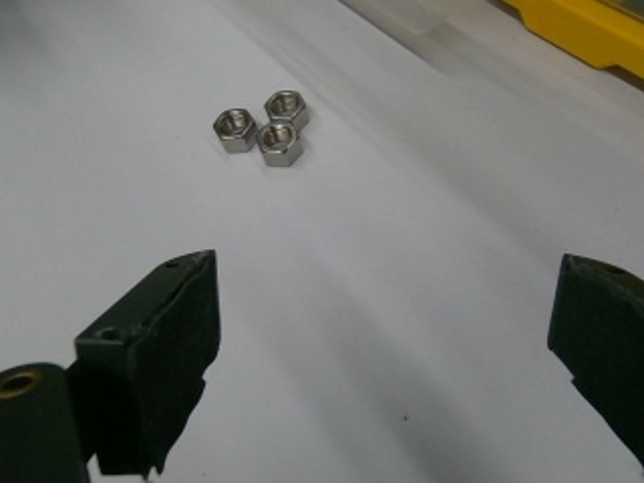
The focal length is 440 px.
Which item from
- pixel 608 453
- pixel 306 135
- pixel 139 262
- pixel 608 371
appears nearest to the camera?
pixel 608 371

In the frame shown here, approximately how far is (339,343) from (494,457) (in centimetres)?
7.1

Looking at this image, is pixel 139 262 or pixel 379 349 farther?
pixel 139 262

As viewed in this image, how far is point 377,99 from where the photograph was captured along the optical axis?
24.1 cm

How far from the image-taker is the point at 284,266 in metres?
0.20

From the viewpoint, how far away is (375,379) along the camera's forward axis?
174 millimetres

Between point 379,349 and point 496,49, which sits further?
point 496,49

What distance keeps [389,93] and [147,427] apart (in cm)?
21.6

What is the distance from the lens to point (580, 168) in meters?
0.20

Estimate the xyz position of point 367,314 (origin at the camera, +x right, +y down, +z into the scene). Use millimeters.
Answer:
(20, 31, 186)

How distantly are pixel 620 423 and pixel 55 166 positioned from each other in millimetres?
284

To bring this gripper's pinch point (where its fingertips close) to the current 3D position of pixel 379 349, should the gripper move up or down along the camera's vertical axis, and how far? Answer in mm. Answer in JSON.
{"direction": "down", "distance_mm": 38}

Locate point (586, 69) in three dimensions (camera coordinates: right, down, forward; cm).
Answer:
(14.3, -9.3, 22.9)

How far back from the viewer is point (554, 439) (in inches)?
6.05

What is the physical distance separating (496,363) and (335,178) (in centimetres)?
11.4

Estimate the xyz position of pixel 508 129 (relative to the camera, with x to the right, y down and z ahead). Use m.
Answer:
(0.095, -0.057, 0.218)

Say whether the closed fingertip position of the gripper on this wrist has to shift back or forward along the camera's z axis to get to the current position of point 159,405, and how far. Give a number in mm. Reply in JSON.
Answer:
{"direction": "back", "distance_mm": 40}

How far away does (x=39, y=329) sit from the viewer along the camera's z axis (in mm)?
209

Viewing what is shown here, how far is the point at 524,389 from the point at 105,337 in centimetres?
15.2

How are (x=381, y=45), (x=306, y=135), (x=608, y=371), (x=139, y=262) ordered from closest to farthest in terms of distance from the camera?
1. (x=608, y=371)
2. (x=139, y=262)
3. (x=306, y=135)
4. (x=381, y=45)

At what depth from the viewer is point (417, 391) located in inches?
6.66

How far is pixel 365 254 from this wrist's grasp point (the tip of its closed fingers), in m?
0.09

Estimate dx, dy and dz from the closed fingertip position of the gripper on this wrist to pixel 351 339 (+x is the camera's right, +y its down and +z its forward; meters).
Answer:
(-0.002, 0.034, 0.071)

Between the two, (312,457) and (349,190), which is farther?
(349,190)

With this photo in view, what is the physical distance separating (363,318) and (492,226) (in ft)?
0.24

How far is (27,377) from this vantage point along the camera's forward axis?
0.209 ft

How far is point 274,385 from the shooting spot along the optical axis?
0.588 ft
